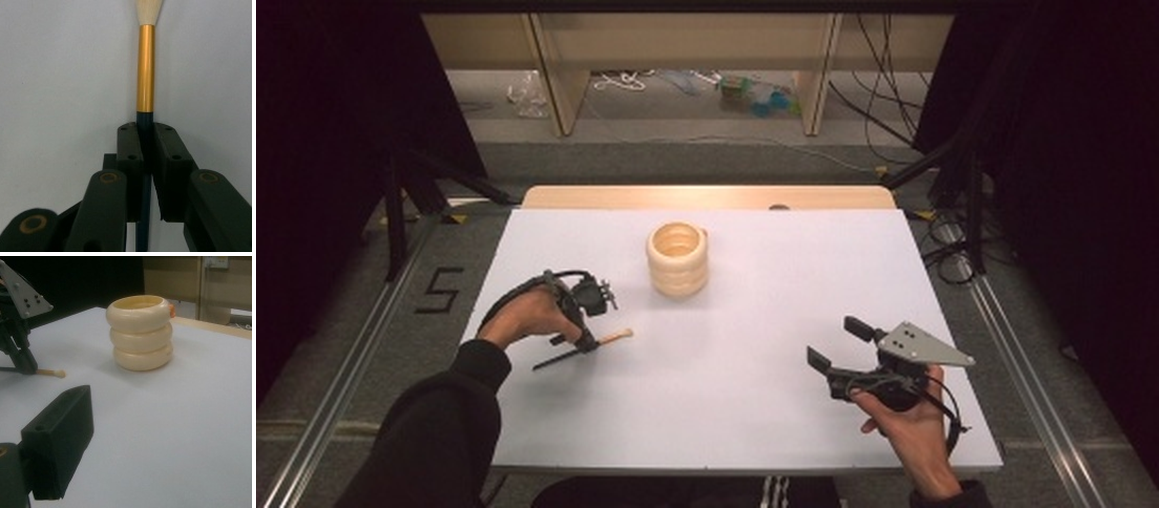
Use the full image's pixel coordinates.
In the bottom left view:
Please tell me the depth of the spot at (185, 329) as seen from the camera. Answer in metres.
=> Estimated at 0.491 m.
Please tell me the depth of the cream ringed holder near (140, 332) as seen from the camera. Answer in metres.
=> Estimated at 0.332 m.
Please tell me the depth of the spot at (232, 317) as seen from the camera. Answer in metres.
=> Estimated at 2.179 m.
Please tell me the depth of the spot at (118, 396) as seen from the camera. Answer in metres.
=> Estimated at 0.327 m.
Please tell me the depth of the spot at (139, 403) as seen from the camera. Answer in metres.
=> Estimated at 0.308 m.
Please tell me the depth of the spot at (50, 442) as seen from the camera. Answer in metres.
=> Estimated at 0.066 m.
